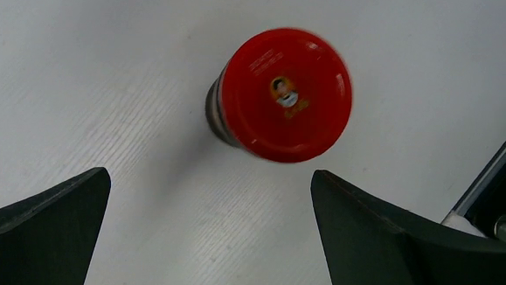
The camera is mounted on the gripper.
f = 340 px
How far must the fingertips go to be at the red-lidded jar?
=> Distance is 4.8 cm.
